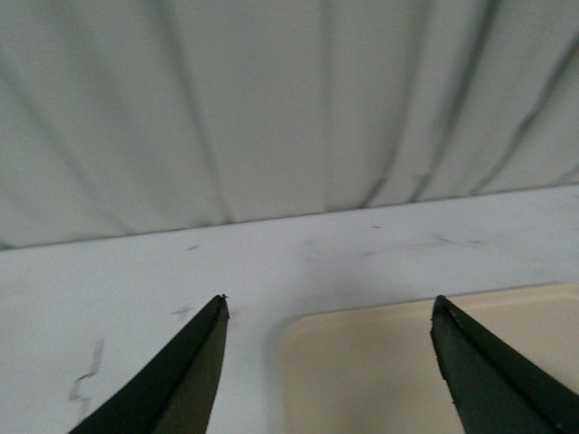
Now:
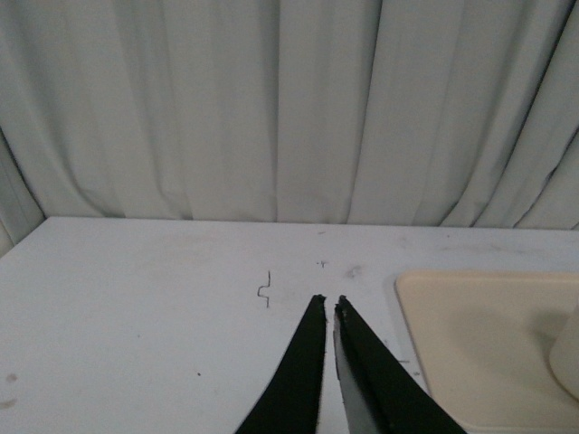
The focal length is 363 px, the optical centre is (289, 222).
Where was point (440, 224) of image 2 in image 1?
[366, 205]
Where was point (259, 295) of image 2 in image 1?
[74, 396]
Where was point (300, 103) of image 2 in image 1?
[55, 75]
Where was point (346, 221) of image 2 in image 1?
[231, 220]
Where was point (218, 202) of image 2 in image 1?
[26, 228]
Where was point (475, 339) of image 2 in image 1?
out of view
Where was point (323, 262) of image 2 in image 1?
[183, 310]
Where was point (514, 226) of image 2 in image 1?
[473, 194]
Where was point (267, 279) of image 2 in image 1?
[93, 360]
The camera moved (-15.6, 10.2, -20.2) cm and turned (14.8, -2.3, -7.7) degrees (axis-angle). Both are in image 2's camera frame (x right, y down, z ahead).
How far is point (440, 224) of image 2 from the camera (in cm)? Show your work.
Match in image 1: (366, 205)
Lens distortion: small
Without the rotation = (366, 205) rotated by (-14.8, 2.3, 7.7) degrees = (379, 312)
Parallax in y = 312 - 224 = 88 px
Pixels from centre = 312 - 222 = 90 px
Depth = (focal length * move down - pixels from centre * move ahead) / parallax = (363 * 10.2 - 90 * (-20.2)) / 88 = (3702.6 - (-1818)) / 88 = 5520.6 / 88 = 62.7 cm
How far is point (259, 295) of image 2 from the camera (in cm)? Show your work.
Match in image 1: (74, 396)
Lens distortion: small
Without the rotation = (74, 396) rotated by (-14.8, 2.3, 7.7) degrees = (29, 487)
Parallax in x = 29 - 259 = -230 px
Pixels from centre = 29 - 289 = -260 px
Depth = (focal length * move right - pixels from centre * move ahead) / parallax = (363 * (-15.6) - (-260) * (-20.2)) / (-230) = (-5662.8 - 5252) / (-230) = -10914.8 / (-230) = 47.5 cm
